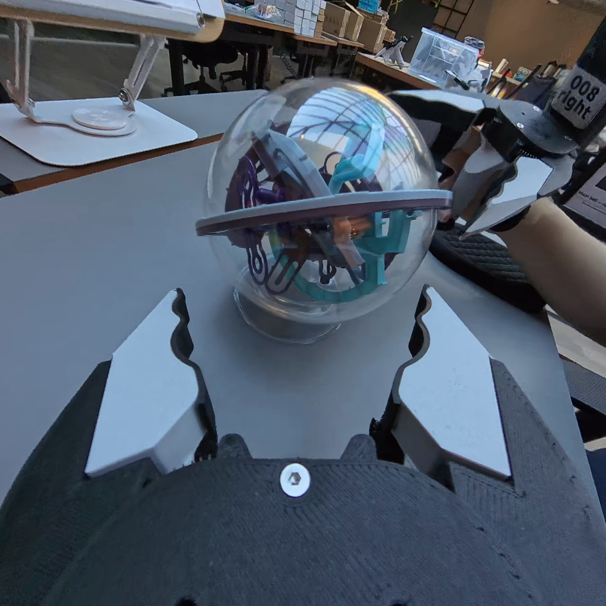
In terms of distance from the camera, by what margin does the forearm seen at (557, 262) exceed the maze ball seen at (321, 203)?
7.8 inches
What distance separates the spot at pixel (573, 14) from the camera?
185.1 inches
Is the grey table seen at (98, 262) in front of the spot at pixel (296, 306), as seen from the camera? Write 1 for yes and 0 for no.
0
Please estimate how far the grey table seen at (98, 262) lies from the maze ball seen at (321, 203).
8.8 inches
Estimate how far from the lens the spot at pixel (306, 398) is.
7.7 inches
